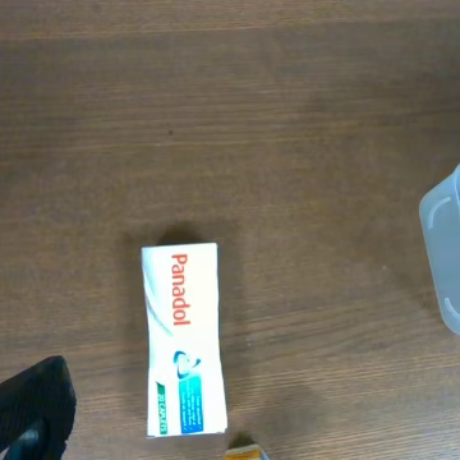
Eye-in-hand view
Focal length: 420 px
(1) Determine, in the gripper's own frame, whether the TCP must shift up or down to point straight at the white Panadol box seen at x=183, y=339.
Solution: down
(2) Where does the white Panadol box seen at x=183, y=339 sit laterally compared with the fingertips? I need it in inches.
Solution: 2.3 to the left
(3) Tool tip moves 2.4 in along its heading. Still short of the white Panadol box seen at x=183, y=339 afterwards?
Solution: Yep.
